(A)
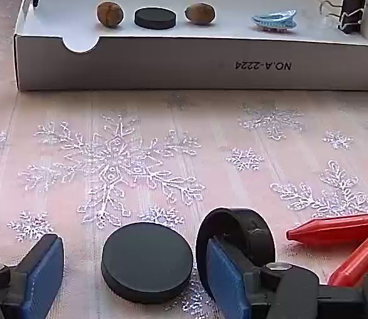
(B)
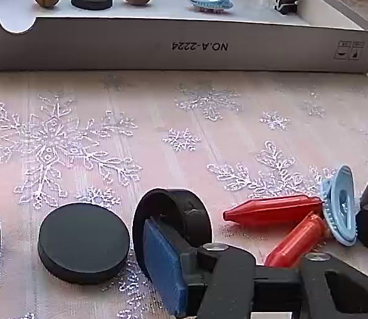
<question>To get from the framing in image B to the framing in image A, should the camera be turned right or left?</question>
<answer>left</answer>
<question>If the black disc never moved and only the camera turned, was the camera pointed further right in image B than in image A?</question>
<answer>yes</answer>
